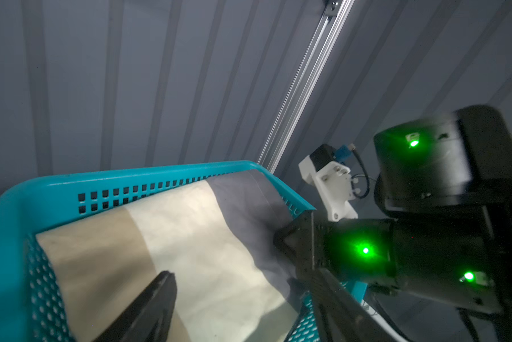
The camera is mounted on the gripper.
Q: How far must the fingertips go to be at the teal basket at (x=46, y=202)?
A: Approx. 0.201 m
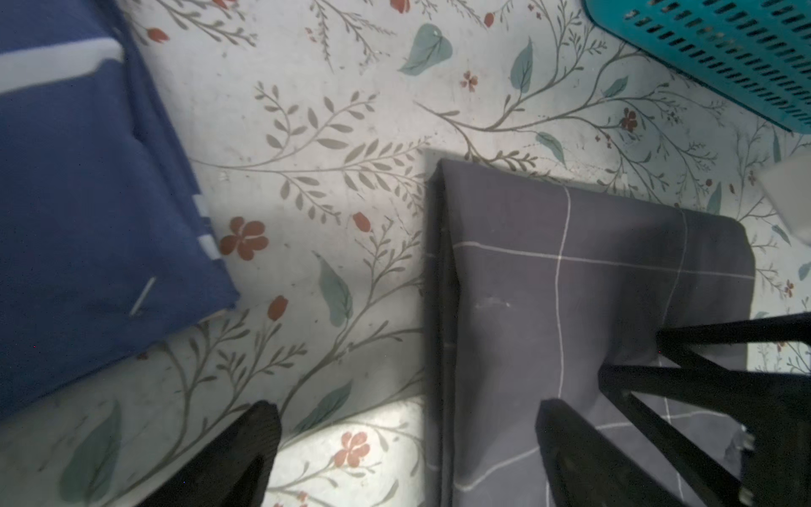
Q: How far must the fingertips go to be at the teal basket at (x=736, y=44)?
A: Approx. 0.277 m
